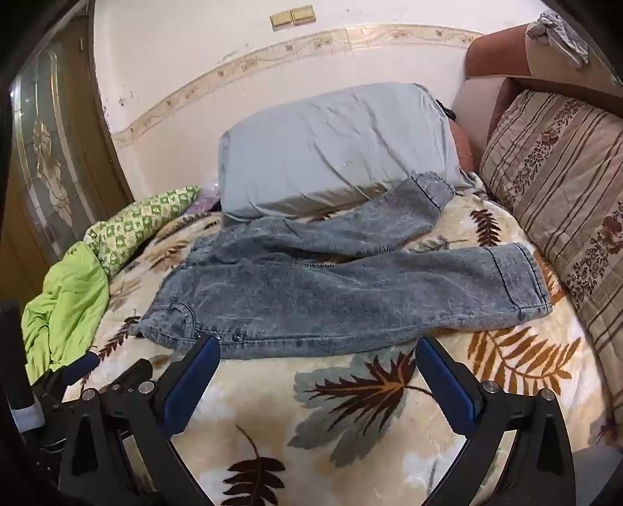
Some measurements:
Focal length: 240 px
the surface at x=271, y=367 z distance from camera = 26.2 cm
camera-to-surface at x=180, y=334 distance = 30.3 cm
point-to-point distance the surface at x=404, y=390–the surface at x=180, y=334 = 30.6 cm
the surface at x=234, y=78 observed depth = 70.6 cm
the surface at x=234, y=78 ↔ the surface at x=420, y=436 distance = 113.9 cm
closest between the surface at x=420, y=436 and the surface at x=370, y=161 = the surface at x=420, y=436
